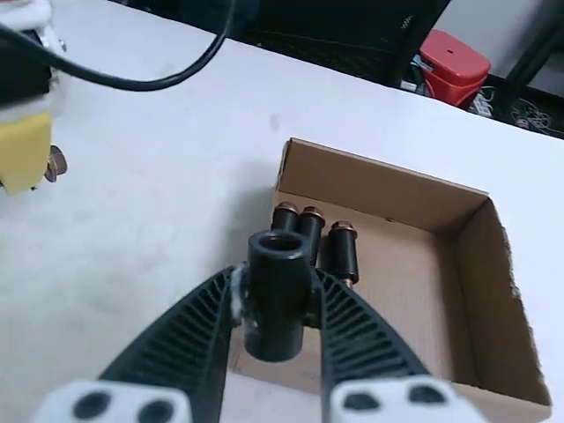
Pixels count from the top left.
From the lens, the sleeve at (274, 304) is about 0.121 metres away.
The image puts the spot at pixel (257, 225) at a depth of 0.290 metres.
By my estimate, the spot at pixel (548, 211) is 0.389 metres from the camera.
With the cardboard box at (388, 189) set to zero depth, the spot at pixel (126, 70) sits at 0.071 metres.
A string stretched from the red container at (456, 60) to the sleeve at (274, 304) would measure 1.491 metres.
